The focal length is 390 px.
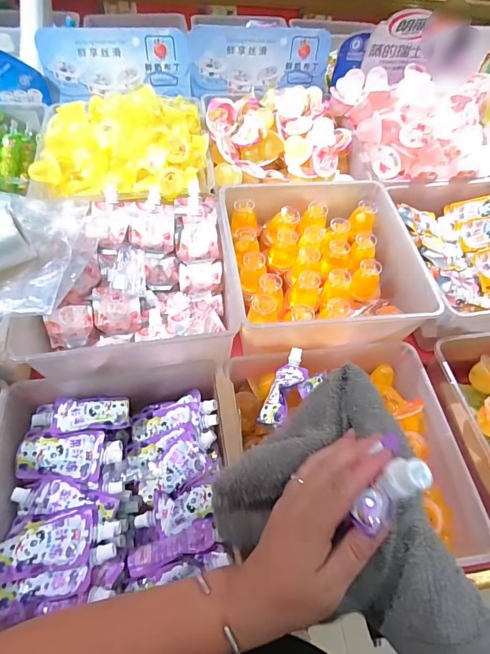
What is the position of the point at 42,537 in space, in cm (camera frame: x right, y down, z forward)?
(-23.5, 24.4, 45.5)

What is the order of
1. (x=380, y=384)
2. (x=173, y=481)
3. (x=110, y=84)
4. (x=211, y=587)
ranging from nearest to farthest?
(x=211, y=587) < (x=173, y=481) < (x=380, y=384) < (x=110, y=84)

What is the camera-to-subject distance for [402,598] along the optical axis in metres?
0.27

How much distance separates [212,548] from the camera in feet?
1.51

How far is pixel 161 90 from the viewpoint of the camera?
80.1 centimetres

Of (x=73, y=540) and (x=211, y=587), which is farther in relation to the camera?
(x=73, y=540)

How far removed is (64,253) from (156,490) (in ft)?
1.17

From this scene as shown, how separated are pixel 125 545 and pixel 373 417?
401 millimetres

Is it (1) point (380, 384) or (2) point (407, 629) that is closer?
(2) point (407, 629)

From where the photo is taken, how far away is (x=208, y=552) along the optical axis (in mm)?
456

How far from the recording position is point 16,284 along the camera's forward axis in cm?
52.0

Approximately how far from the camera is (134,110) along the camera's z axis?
26.68 inches

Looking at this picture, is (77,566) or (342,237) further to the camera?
(342,237)

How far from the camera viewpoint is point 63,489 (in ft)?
1.67

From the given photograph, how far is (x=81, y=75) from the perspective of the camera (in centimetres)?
76.4

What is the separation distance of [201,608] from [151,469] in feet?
1.08

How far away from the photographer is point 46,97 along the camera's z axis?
77.3 cm

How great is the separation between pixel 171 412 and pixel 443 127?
722 millimetres

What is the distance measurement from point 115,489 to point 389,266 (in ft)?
1.86

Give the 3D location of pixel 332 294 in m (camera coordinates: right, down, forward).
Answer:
(0.139, -0.051, 0.622)

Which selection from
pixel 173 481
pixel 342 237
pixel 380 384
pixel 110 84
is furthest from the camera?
pixel 110 84

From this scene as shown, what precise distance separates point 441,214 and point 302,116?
1.121 ft

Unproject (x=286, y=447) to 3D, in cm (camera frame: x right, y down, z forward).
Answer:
(3.2, 9.3, 30.3)
